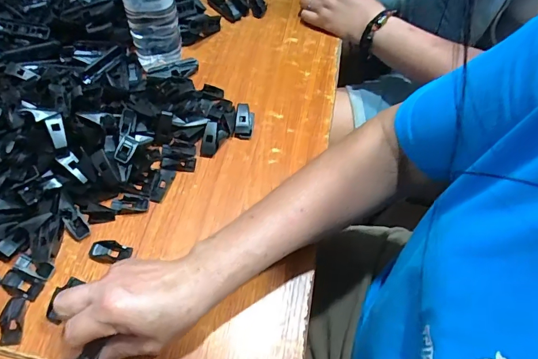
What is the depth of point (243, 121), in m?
0.496
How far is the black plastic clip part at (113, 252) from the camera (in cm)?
40.5
